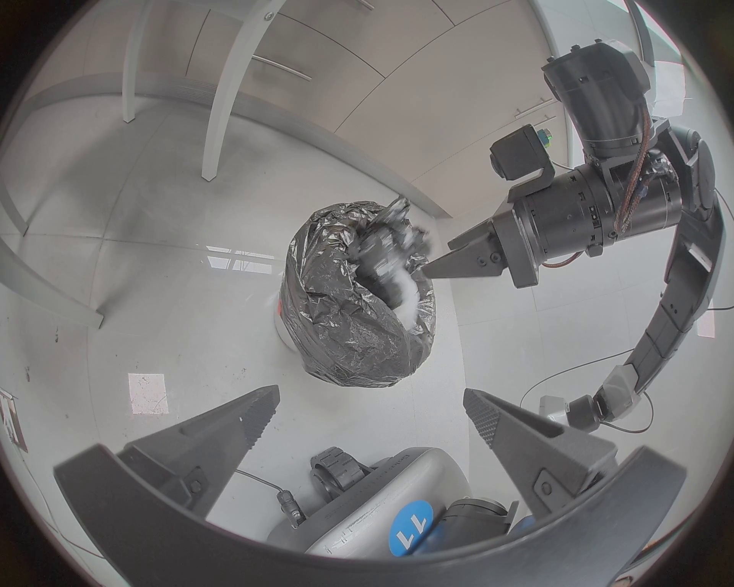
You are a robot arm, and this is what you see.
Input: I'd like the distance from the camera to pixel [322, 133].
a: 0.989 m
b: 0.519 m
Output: b
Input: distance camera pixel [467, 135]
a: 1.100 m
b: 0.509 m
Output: b
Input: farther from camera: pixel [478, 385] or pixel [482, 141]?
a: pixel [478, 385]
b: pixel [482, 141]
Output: a
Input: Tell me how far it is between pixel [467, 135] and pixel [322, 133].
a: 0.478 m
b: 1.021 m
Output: a
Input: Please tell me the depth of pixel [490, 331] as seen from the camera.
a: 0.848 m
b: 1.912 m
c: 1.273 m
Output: a
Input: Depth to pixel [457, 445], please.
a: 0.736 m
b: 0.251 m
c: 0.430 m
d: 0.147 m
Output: a
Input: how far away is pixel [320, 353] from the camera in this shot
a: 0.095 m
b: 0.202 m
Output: b
